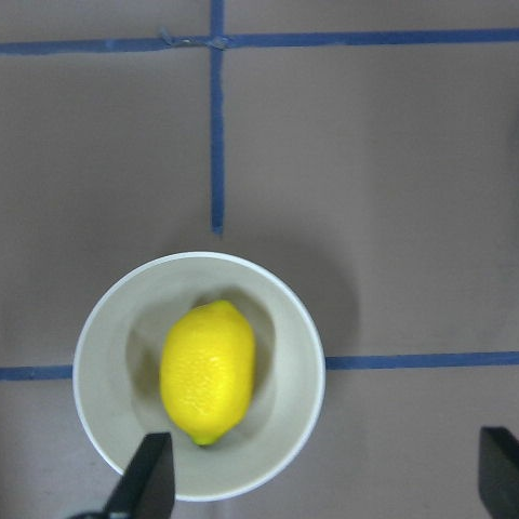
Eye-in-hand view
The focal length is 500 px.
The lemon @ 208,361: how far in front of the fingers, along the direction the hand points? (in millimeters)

151

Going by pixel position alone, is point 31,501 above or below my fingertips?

Below

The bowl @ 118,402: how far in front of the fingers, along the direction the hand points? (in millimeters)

164

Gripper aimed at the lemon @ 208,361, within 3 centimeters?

No

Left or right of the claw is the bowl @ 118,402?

left

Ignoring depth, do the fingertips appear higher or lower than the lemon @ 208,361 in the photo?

Lower

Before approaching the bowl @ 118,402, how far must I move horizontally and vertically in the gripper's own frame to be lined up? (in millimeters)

left: 122, down: 51

